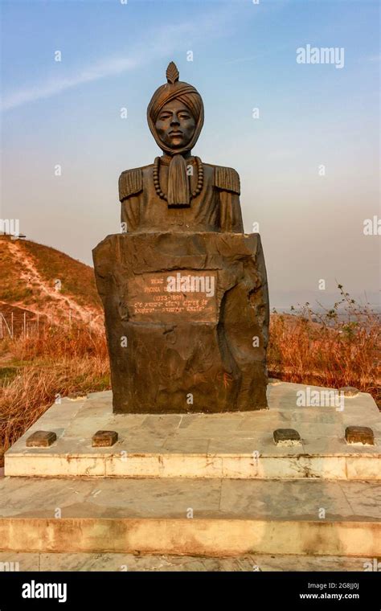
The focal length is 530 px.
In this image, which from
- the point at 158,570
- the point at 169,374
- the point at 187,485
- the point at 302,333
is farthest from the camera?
the point at 302,333

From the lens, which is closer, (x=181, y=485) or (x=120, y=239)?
(x=181, y=485)

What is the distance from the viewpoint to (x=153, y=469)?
4055 mm

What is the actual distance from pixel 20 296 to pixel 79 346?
1880 cm

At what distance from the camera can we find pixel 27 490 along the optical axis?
3.89 meters

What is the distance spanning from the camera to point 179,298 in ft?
16.7

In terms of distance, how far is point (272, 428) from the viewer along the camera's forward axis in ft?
15.1

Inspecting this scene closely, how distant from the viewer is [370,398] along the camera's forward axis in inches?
217

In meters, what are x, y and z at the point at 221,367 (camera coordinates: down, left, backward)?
(0.59, -0.29, -5.04)

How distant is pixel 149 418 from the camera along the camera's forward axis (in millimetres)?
5035

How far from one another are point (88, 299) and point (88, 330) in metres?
16.6

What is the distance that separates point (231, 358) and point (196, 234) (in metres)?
1.25

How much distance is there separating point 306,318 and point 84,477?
230 inches

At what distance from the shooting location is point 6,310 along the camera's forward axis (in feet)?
70.2

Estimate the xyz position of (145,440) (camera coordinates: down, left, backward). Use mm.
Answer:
(1115, 376, -4387)

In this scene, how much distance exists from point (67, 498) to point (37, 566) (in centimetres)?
49

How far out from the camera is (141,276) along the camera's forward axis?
5156mm

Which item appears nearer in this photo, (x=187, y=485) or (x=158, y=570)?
(x=158, y=570)

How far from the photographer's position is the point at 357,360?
7.50 metres

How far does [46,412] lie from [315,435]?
271 centimetres

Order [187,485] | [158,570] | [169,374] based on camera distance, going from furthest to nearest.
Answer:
[169,374], [187,485], [158,570]

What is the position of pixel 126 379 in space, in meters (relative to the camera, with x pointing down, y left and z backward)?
(0.73, 0.63, -5.23)

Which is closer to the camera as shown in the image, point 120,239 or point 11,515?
point 11,515
